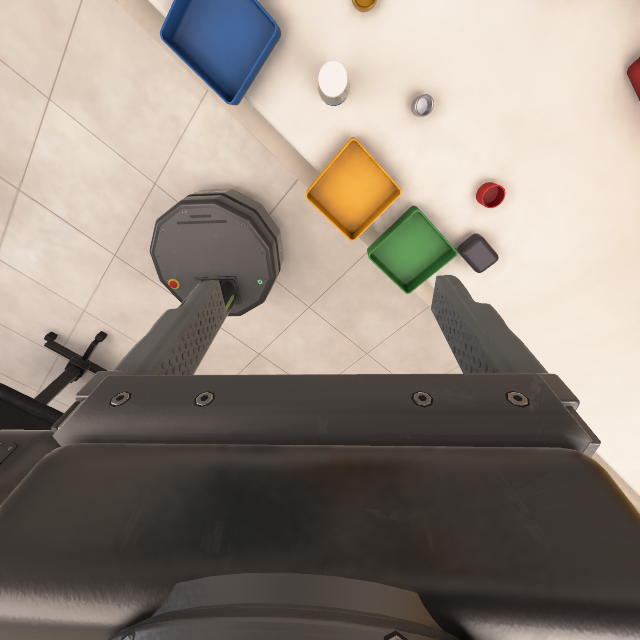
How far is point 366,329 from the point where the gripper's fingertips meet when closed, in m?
1.573

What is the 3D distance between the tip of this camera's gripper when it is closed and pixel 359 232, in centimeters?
40.6

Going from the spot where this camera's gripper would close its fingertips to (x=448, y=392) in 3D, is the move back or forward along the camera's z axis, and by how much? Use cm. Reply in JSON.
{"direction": "back", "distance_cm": 9.2}

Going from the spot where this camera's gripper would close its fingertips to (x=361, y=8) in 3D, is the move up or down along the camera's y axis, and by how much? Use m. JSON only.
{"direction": "up", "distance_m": 0.388}

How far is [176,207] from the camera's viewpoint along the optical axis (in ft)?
3.785

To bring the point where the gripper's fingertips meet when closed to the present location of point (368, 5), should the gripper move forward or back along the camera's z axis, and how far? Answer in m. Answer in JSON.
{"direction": "forward", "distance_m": 0.234}

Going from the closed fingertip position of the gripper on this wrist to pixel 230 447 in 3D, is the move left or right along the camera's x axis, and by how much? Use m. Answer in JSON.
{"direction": "left", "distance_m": 0.021}

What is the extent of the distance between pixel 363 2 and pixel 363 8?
1.2 centimetres

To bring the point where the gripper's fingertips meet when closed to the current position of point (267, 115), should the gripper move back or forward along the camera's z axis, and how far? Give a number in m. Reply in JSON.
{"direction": "forward", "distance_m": 0.314}

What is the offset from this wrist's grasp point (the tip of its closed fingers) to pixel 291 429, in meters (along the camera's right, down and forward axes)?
(-0.009, 0.036, -0.099)

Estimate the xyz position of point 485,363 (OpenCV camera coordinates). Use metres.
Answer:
(0.055, 0.014, 0.103)

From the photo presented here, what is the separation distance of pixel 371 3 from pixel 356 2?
0.063ft

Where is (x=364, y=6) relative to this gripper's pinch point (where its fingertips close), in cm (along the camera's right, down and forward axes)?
(5.4, -39.0, 23.4)

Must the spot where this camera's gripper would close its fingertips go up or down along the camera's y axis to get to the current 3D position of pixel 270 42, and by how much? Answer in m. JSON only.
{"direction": "up", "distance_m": 0.350}

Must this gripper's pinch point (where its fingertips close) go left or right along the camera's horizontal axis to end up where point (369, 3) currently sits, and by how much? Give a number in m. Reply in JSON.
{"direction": "right", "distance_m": 0.061}

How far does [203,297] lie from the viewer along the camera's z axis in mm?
146

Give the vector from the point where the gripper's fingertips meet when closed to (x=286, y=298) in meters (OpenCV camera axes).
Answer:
(-0.180, -0.100, 1.470)

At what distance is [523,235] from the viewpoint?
0.555 metres

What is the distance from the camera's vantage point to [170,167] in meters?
1.317
